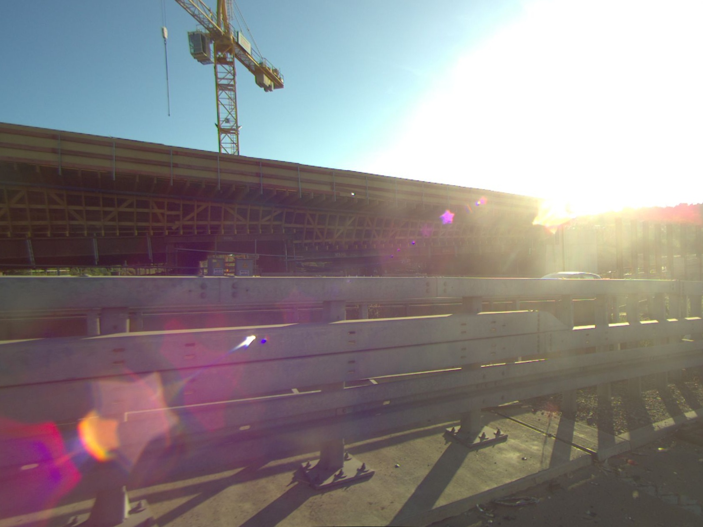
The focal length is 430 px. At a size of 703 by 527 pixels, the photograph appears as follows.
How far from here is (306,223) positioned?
22.8 meters

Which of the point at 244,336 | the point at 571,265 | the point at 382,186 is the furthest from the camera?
the point at 571,265

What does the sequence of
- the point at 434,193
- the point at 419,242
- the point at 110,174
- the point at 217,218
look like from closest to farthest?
the point at 110,174 → the point at 217,218 → the point at 434,193 → the point at 419,242

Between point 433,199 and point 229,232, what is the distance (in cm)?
1108

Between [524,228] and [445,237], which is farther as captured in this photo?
[524,228]

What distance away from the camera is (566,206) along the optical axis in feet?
98.4

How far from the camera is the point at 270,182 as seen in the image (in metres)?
19.3

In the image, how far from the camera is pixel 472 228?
92.9 ft

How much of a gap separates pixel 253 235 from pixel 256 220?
0.70m

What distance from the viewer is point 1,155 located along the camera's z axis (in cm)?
1481

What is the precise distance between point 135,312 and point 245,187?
669 inches

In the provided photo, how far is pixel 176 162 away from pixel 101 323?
55.0ft

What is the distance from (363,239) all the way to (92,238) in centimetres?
1340

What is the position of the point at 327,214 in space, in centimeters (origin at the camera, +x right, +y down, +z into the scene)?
(-130, -266, 2459)

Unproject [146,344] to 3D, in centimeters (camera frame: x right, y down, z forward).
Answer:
(-319, 123, 689)

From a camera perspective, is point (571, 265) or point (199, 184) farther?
point (571, 265)

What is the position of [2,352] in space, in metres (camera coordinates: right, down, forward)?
(-4.77, 1.17, 6.10)

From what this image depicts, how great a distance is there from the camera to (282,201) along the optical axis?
21.2 metres

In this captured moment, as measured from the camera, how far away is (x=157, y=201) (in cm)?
2030

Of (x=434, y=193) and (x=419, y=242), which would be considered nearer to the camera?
(x=434, y=193)

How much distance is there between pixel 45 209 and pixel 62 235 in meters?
2.62

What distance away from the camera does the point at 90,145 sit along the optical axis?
16082 millimetres

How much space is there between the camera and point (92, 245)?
1830 centimetres
